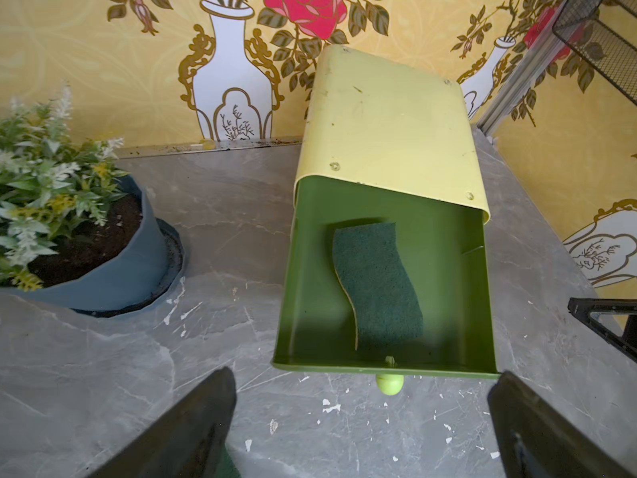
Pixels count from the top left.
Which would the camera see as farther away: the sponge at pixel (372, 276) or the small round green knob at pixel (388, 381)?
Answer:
the sponge
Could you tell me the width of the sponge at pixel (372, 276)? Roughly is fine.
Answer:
~7 centimeters
